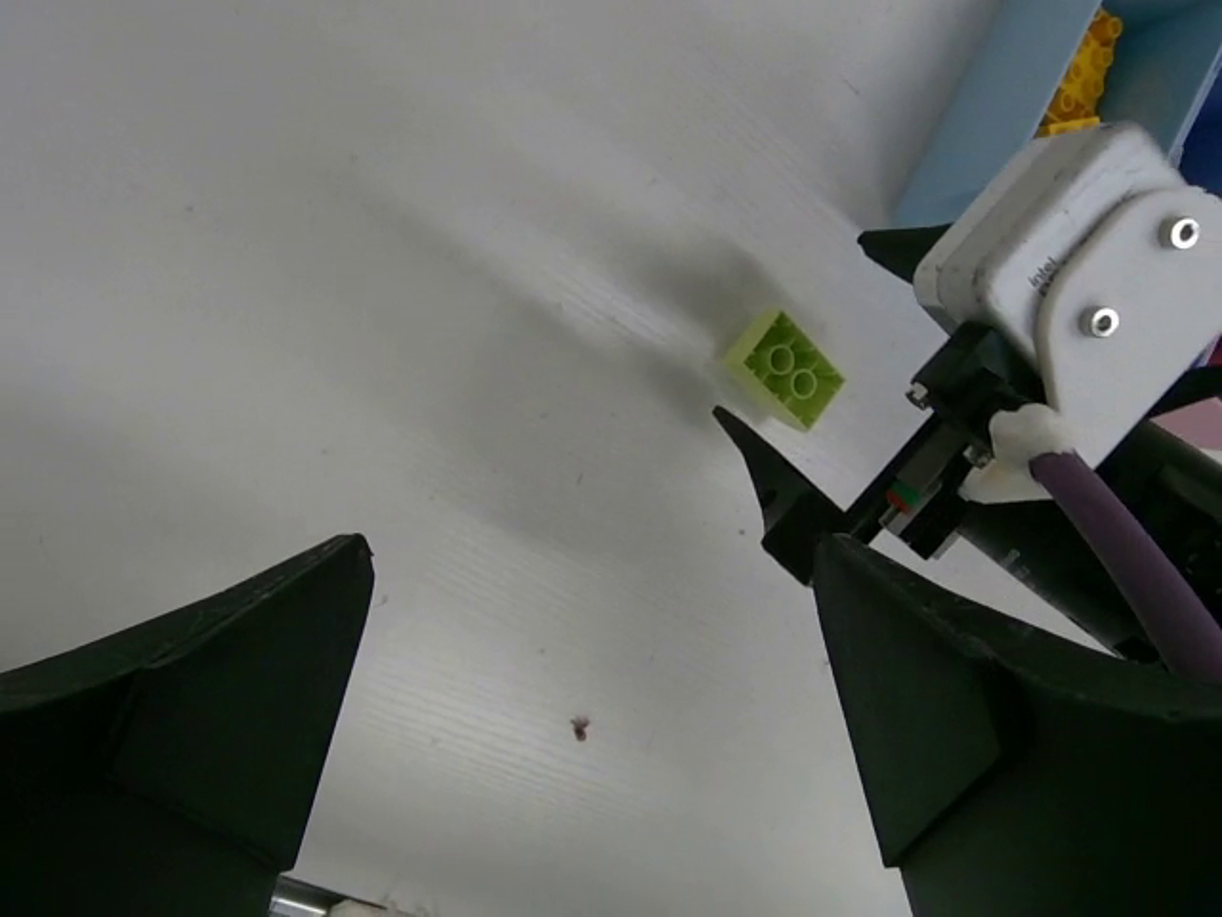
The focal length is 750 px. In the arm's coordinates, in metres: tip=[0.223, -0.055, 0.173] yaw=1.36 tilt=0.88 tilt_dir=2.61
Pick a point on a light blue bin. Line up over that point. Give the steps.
Light blue bin: at (1169, 52)
Going straight down, the gripper lands at: (457, 483)
Gap right in the image ~ 0.336 m
Gap up in the image ~ 0.200 m
Image right, in the arm's axes = (cos(yaw), sin(yaw)) = (cos(1.36), sin(1.36)) = (0.209, 0.978)
Image up, in the arm's axes = (-sin(yaw), cos(yaw)) = (-0.978, 0.209)
Move = gap right * image right + gap up * image up = 0.336 * (0.209, 0.978) + 0.200 * (-0.978, 0.209) = (-0.125, 0.370) m
Target = tip + move = (0.223, -0.055) + (-0.125, 0.370) = (0.098, 0.315) m
Length of the move = sqrt((-0.125)**2 + 0.370**2) = 0.391 m
Lined up before moving (within 0.02 m)? 0.391 >= 0.02, so no
